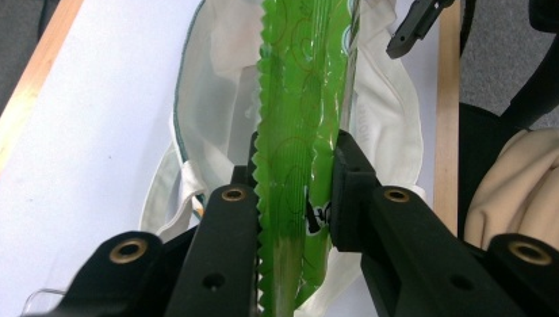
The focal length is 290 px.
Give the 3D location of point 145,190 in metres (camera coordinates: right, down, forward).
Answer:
(-0.154, 0.037, 0.336)

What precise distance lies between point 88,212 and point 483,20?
4.785ft

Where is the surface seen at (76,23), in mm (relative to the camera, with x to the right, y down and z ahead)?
(-291, -194, 418)

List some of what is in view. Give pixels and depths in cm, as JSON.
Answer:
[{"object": "packet", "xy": [299, 132], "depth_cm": 9.0}]

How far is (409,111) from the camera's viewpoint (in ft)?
0.864

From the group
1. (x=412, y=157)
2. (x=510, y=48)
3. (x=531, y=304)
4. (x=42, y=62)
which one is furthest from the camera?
(x=510, y=48)

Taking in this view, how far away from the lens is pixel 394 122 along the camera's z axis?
288 millimetres

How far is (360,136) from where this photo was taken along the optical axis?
28.6cm

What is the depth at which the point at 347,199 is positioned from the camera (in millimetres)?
85

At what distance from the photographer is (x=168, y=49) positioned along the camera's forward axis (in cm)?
39.4

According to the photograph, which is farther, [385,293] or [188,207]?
[188,207]

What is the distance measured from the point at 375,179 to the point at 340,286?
0.470 ft

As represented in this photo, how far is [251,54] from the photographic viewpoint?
340mm

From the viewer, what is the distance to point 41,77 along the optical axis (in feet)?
1.362

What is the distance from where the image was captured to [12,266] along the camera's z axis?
1.047 feet

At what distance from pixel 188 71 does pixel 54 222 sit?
0.829ft

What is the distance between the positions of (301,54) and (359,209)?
0.158 feet

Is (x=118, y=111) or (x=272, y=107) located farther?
(x=118, y=111)
